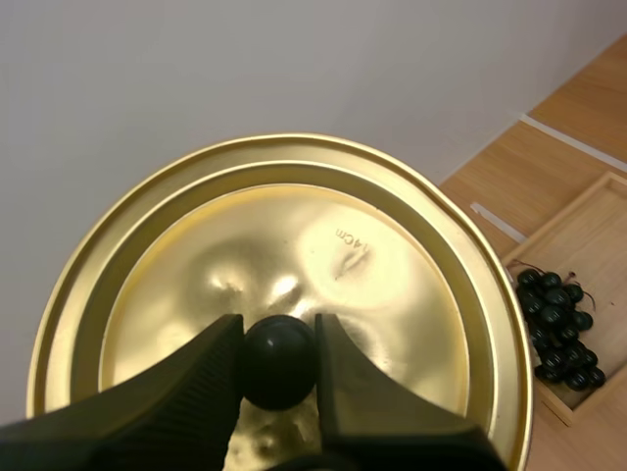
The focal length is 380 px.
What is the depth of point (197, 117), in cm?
27.9
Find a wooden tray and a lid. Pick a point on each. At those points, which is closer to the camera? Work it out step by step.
Wooden tray: at (582, 240), depth ≈ 49.3 cm
Lid: at (301, 226), depth ≈ 15.2 cm
Compare the depths: 15.2 < 49.3
Closer: lid
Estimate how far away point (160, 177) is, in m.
0.149
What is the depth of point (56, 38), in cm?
20.8
